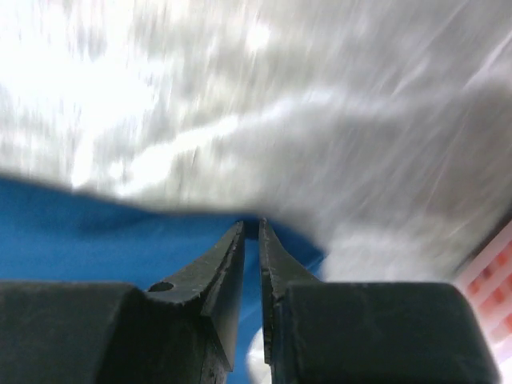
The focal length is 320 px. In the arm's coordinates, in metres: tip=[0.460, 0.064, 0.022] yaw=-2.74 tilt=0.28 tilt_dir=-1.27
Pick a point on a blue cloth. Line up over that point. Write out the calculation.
Blue cloth: pixel (58, 235)
Where the gripper would land: (251, 219)
Gap right in the picture ≈ -0.098 m
Gap up in the picture ≈ -0.007 m
Picture right, in the arm's axes = (cos(yaw), sin(yaw)) = (cos(-2.74), sin(-2.74)) = (-0.920, -0.391)
Picture up, in the arm's axes = (-sin(yaw), cos(yaw)) = (0.391, -0.920)
Move = gap right · picture right + gap up · picture up = -0.098 · (-0.920, -0.391) + (-0.007) · (0.391, -0.920) = (0.087, 0.045) m
Target = tip + move = (0.460, 0.064) + (0.087, 0.045) = (0.547, 0.109) m
Distance to move = √(0.087² + 0.045²) = 0.098 m
Lined up before the move (within 0.02 m)? 0.098 ≥ 0.02, so no
